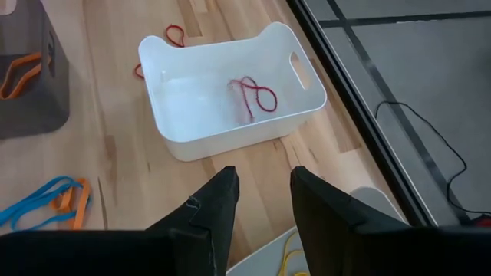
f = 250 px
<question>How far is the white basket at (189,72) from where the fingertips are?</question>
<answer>The straight-line distance between the gripper tips and the white basket at (189,72) is 27.9 centimeters.</answer>
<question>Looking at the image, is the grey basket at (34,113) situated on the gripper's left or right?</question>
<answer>Relative to my fingers, the grey basket at (34,113) is on my left.</answer>
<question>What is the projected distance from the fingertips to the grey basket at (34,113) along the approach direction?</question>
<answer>The along-axis distance from the fingertips to the grey basket at (34,113) works out to 15.1 centimeters.</answer>
